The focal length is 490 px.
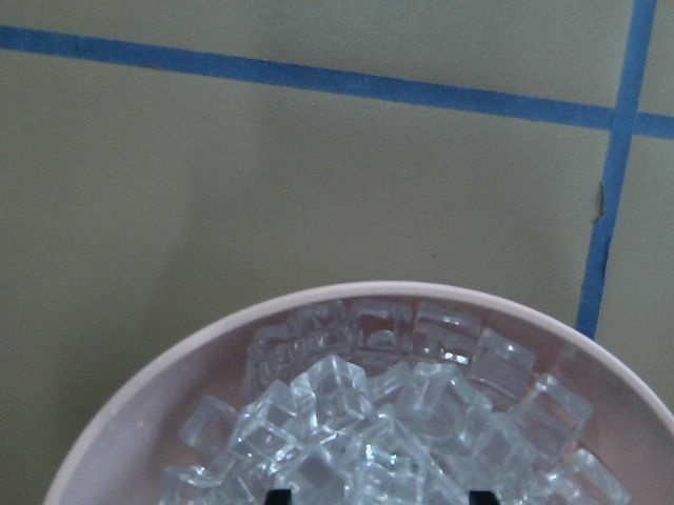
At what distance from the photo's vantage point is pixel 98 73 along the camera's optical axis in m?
0.214

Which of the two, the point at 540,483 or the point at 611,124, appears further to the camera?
the point at 611,124

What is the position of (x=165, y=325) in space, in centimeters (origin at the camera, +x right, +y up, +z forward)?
(-8.0, -3.5, 22.5)

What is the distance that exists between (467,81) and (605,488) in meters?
0.170

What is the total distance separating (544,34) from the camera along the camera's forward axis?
21.5 cm

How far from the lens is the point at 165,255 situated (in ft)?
0.729

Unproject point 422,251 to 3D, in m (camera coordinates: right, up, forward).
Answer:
(0.039, -0.001, 0.224)

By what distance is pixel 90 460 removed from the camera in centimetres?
13.6

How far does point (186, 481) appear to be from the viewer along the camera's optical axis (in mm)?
186

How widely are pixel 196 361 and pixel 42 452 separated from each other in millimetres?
131

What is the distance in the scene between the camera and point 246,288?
0.736 ft

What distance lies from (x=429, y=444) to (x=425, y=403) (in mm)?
14

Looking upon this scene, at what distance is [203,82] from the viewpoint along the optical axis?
21.5cm

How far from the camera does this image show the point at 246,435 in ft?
0.558

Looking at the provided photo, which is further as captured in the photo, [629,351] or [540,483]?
[629,351]

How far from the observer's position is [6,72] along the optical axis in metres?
0.213

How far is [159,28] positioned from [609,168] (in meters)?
0.210

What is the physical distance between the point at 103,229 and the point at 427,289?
0.529 feet

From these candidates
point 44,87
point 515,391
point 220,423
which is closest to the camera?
point 515,391

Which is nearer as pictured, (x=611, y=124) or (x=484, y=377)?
(x=484, y=377)

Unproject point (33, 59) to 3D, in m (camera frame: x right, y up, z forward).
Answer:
(-0.134, 0.084, 0.213)

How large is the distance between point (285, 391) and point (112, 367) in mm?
101

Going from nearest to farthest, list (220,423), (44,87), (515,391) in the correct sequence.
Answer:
(515,391)
(220,423)
(44,87)
